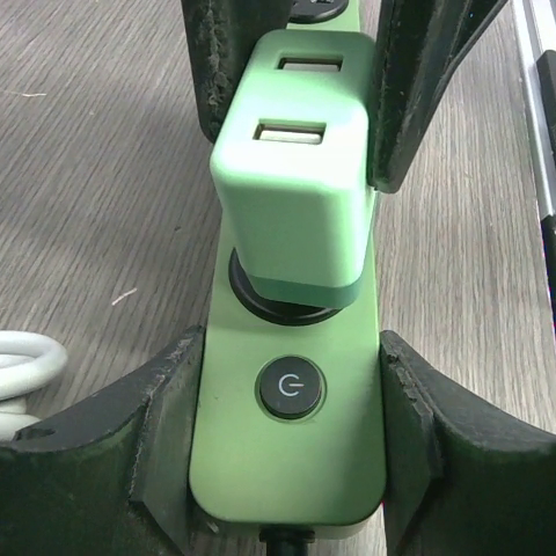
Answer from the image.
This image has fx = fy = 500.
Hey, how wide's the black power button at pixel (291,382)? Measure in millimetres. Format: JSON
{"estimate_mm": 15}

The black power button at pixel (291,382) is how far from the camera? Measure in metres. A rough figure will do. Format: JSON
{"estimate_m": 0.12}

